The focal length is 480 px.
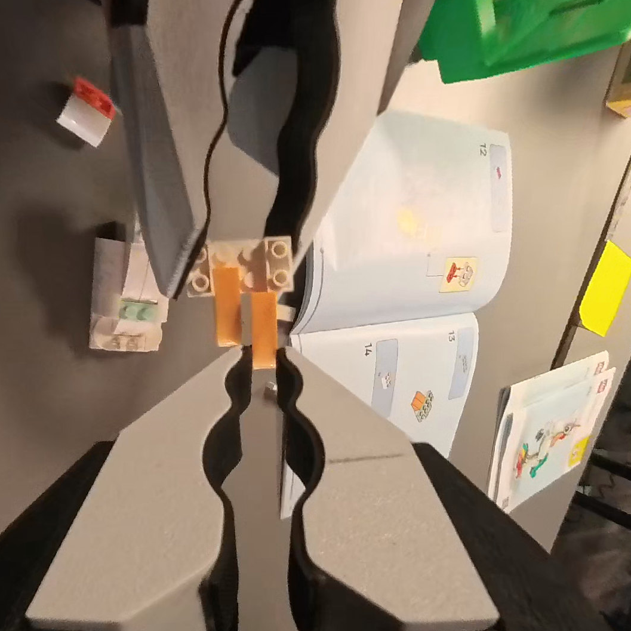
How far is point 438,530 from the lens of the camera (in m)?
0.074

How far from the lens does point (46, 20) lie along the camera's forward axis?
186 mm

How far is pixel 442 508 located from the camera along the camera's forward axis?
0.079 m

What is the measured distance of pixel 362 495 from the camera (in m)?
0.080

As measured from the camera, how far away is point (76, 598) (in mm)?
58

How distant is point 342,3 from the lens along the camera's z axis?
0.455 ft

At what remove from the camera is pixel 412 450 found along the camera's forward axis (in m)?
0.093
